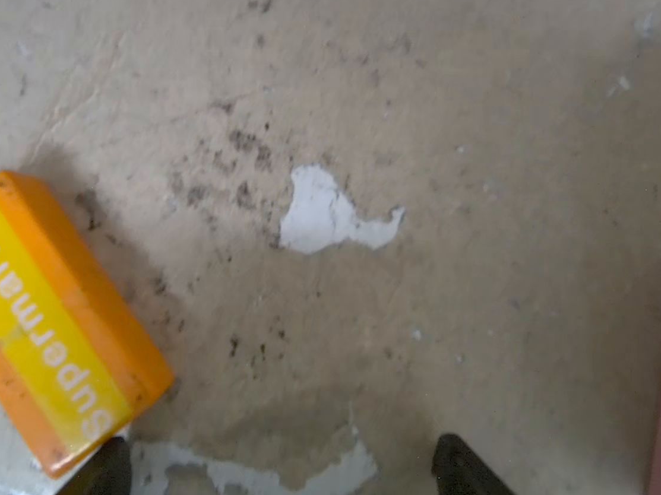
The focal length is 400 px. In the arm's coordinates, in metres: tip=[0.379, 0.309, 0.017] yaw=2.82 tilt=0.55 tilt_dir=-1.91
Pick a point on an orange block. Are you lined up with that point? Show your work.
Orange block: at (70, 364)
Spot straight below the gripper: (277, 452)
Gap right in the picture ~ -0.043 m
Gap up in the picture ~ 0.024 m
Picture right, in the arm's axes = (cos(yaw), sin(yaw)) = (cos(2.82), sin(2.82)) = (-0.949, 0.316)
Picture up, in the arm's axes = (-sin(yaw), cos(yaw)) = (-0.316, -0.949)
Move = gap right * picture right + gap up * picture up = -0.043 * (-0.949, 0.316) + 0.024 * (-0.316, -0.949) = (0.033, -0.036) m
New position = tip + move = (0.379, 0.309) + (0.033, -0.036) = (0.412, 0.273) m
Length of the move = sqrt(0.033**2 + (-0.036)**2) = 0.049 m
Lined up (within 0.02 m)? 0.049 >= 0.02, so no
